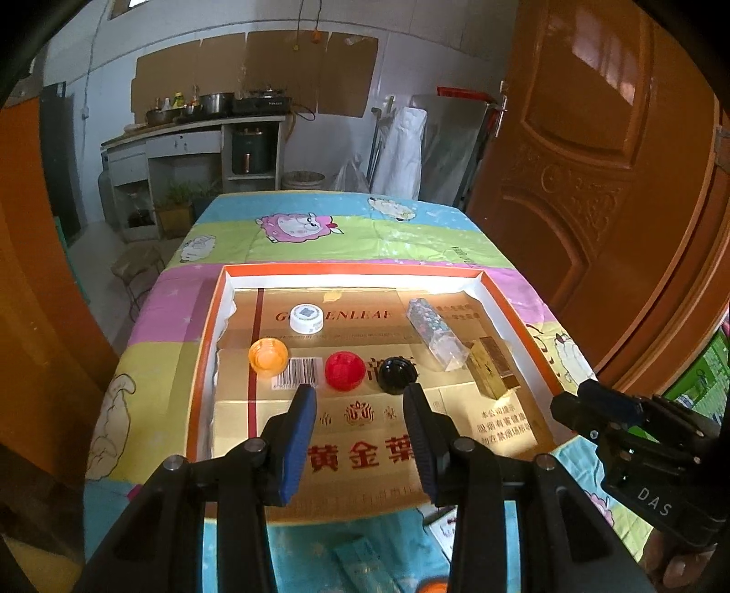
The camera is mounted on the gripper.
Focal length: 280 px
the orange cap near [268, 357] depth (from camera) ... 20.5 cm
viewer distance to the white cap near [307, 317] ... 24.2 cm
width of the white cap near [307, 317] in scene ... 3.0 cm
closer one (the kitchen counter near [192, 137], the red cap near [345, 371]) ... The red cap
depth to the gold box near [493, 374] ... 23.0 cm
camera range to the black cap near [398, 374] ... 21.4 cm
